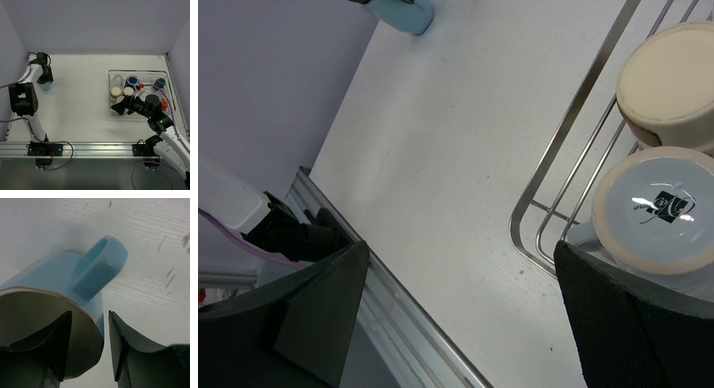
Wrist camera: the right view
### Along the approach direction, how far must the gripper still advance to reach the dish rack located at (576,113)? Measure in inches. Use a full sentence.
The approach-axis offset between the TCP and the dish rack located at (576,113) is 7.0 in.

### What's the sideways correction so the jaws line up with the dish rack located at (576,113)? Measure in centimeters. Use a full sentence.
Laterally, the dish rack located at (576,113) lies away from the gripper tips by 11.3 cm right.

